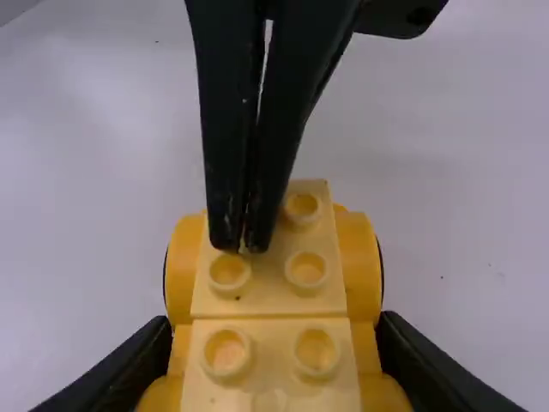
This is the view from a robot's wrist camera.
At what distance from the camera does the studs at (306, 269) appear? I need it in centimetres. 7.4 centimeters
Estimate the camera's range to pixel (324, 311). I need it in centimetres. 6.7 centimeters
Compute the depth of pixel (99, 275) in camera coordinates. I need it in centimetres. 12.4 centimeters
